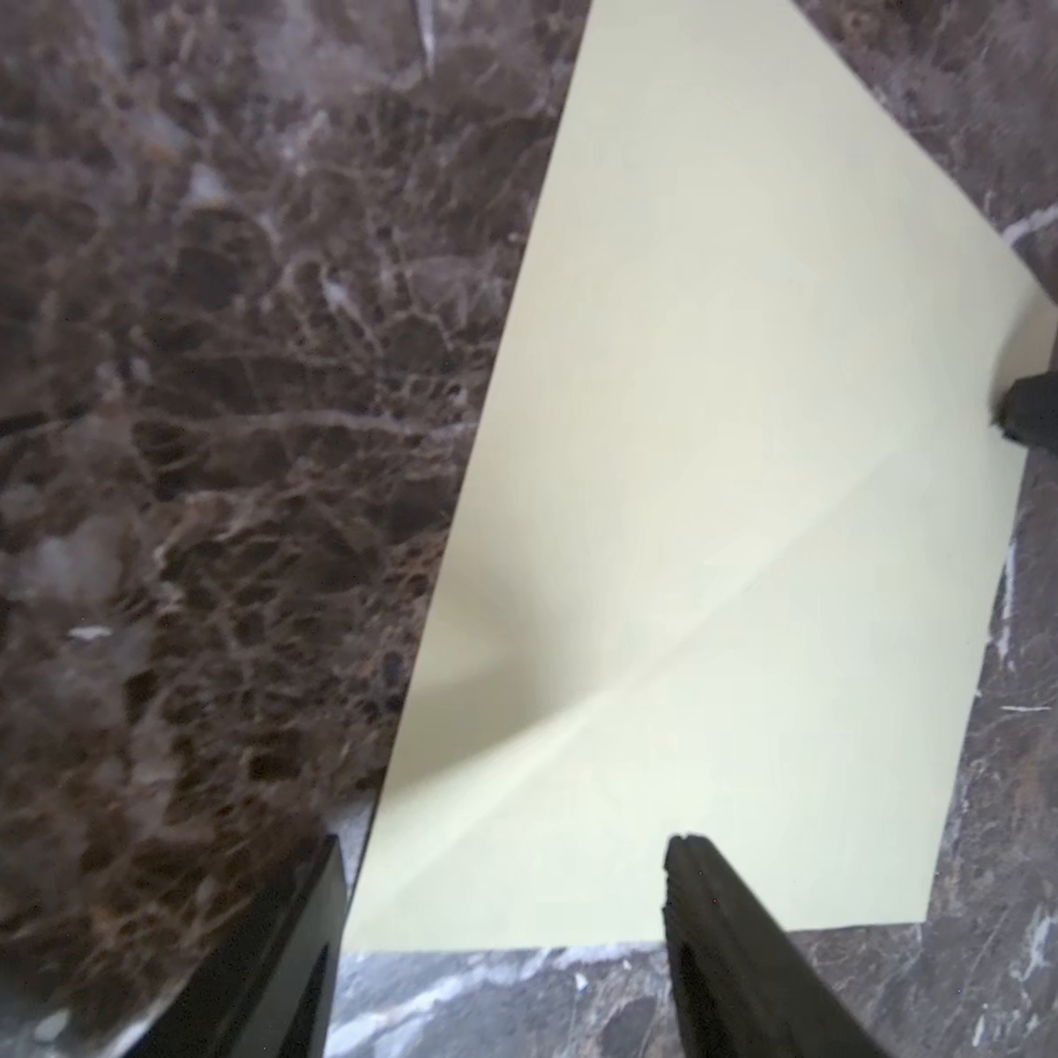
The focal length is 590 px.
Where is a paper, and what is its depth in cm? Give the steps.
Location: (711, 622)
Endpoints: (630, 941), (857, 81)
Span in pixels = √((857 − 630)² + (941 − 81)²) = 889 px
Actual span ≈ 19.9 cm
Distance = focal length × actual span / span in pixels = 590 × 19.9 / 889 = 13.2 cm
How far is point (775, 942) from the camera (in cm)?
7.2
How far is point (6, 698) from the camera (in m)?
0.077
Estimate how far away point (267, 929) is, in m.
0.073
